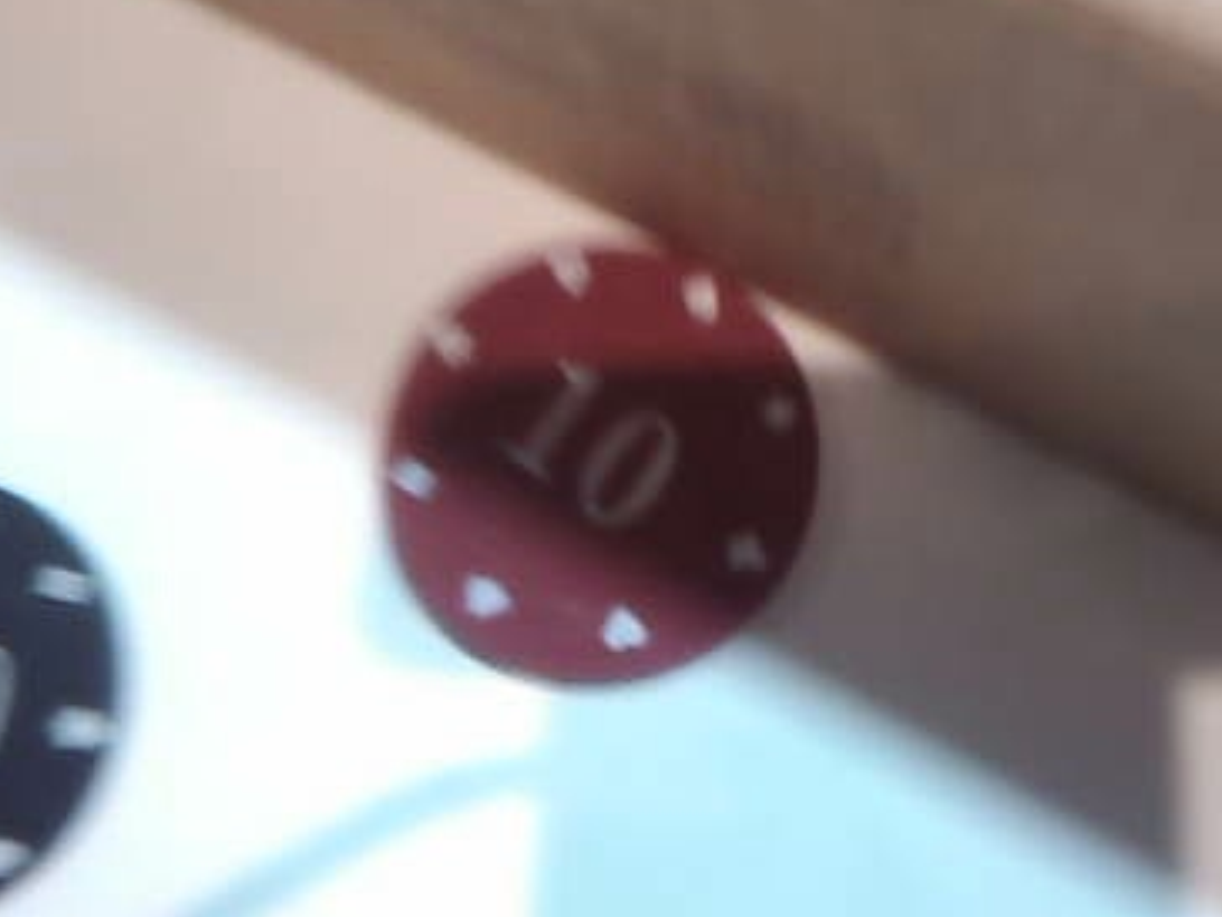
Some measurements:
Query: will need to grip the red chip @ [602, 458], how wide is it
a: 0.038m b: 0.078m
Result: a
